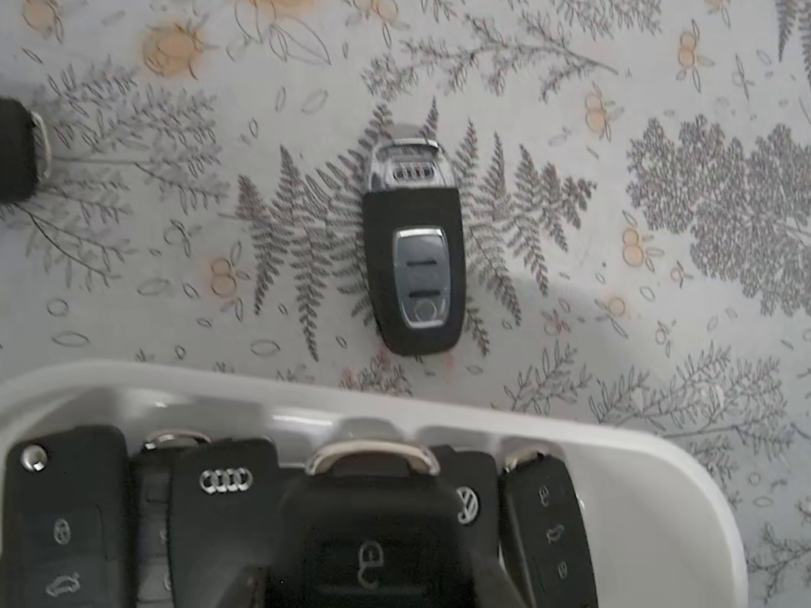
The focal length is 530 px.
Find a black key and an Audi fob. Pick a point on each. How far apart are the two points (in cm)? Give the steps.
Black key: at (364, 511), depth ≈ 8.4 cm
Audi fob: at (413, 264), depth ≈ 20.4 cm
Offset across the image ≈ 4.5 cm
Depth offset = 20.4 - 8.4 = 12.0 cm
Total distance = √(offset across the image² + depth offset²) = √(4.5² + 12.0²) = 12.8 cm
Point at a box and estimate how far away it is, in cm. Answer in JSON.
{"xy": [694, 519], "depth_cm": 18.4}
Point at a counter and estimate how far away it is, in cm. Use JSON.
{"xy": [744, 50], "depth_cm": 26.9}
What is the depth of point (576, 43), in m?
0.24
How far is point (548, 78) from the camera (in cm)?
24.0
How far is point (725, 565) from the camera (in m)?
0.18
